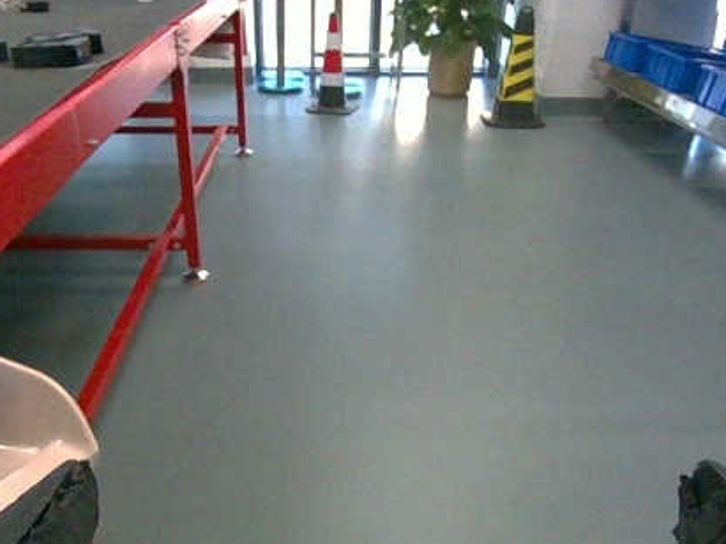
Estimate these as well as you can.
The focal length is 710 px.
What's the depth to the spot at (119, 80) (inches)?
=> 55.6 in
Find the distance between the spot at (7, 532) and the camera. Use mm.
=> 77 mm
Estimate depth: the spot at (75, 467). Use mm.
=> 90 mm
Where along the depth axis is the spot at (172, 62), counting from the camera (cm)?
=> 192.1 cm
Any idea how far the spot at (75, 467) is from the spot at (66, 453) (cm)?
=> 20.2 cm
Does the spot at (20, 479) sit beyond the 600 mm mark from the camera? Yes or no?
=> No
